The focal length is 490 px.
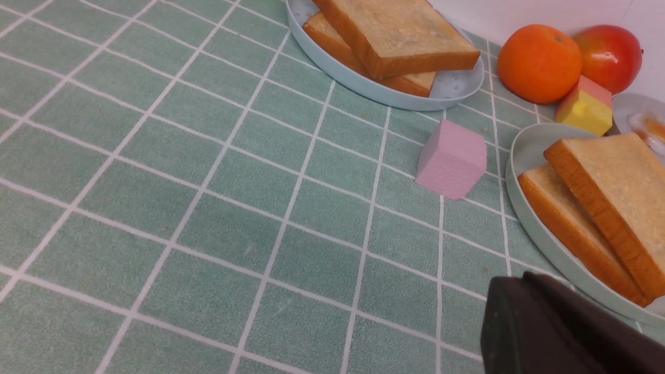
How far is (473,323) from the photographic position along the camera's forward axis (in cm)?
28.5

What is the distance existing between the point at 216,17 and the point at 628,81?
1.309 feet

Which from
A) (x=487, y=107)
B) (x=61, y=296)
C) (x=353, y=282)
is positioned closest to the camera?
(x=61, y=296)

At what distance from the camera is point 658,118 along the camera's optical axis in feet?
1.760

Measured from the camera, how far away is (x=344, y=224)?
0.995 ft

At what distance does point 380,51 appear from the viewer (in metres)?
0.365

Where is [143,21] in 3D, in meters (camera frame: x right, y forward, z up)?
(-0.141, 0.369, 0.124)

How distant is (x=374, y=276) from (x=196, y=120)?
0.152m

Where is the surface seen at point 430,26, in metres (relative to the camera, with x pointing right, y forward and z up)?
(0.082, 0.411, 0.134)

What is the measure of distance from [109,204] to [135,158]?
1.48 inches

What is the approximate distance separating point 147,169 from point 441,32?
26.4cm

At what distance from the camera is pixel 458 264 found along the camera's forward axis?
313mm

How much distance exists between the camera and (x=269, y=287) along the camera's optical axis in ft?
0.825

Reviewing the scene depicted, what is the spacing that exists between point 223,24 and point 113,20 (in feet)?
0.271

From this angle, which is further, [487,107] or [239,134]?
[487,107]

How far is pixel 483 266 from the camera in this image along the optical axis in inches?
12.55

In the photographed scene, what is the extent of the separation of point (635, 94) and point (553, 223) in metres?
0.318

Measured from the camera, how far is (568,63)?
1.464 feet

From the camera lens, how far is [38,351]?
192 millimetres

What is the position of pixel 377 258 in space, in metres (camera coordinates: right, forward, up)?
(0.027, 0.294, -0.043)

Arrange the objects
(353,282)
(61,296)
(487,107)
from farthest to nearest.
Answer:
(487,107) → (353,282) → (61,296)

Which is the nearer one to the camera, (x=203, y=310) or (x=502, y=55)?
(x=203, y=310)

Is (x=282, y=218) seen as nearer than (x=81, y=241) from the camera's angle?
No
